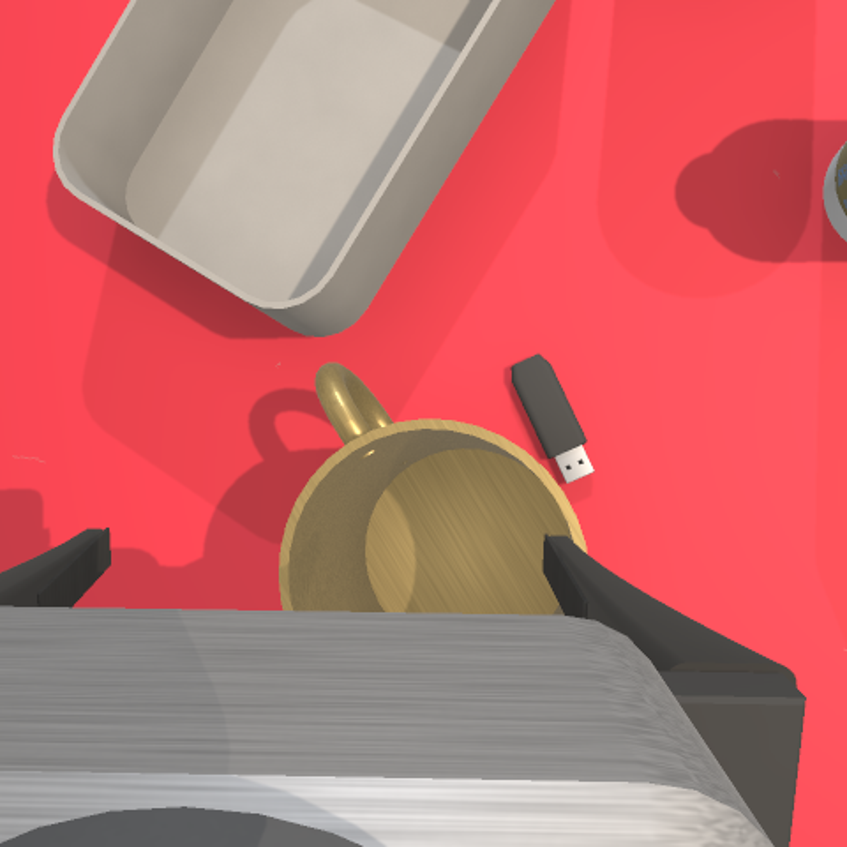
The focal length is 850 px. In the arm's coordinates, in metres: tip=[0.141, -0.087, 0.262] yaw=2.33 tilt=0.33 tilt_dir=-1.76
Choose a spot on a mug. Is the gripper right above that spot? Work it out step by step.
Mug: at (419, 517)
Where the gripper would land: (457, 518)
Gap right in the image ≈ -0.016 m
Gap up in the image ≈ 0.000 m
Image right, in the arm's axes = (cos(yaw), sin(yaw)) = (cos(2.33), sin(2.33)) = (-0.688, 0.725)
Image up, in the arm's axes = (-sin(yaw), cos(yaw)) = (-0.725, -0.688)
Move = gap right * image right + gap up * image up = -0.016 * (-0.688, 0.725) + 0.000 * (-0.725, -0.688) = (0.011, -0.012) m
Target = tip + move = (0.141, -0.087) + (0.011, -0.012) = (0.152, -0.099) m
Length of the move = sqrt(0.011^2 + (-0.012)^2) = 0.016 m
Lined up (within 0.02 m)? 0.016 < 0.02, so yes
